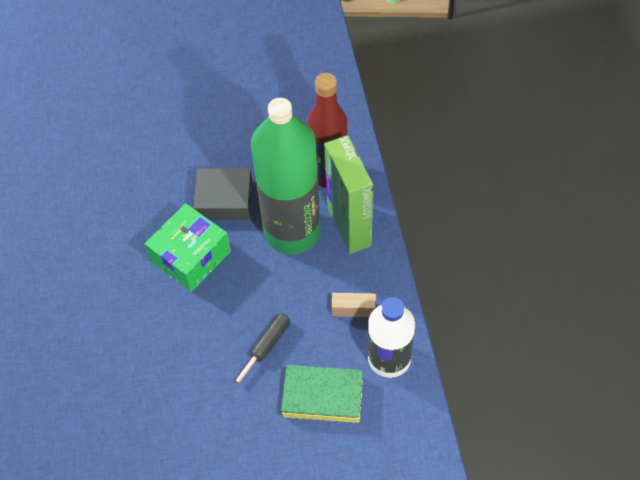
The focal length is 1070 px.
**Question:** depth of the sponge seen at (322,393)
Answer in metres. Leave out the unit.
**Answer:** 1.5

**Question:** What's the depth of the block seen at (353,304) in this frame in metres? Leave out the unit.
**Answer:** 1.6

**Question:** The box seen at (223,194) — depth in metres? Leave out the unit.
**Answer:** 1.7

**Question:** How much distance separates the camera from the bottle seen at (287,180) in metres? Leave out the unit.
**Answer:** 1.5

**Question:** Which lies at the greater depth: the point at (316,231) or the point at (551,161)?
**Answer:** point at (551,161)

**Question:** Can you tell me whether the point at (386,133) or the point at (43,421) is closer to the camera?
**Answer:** point at (43,421)

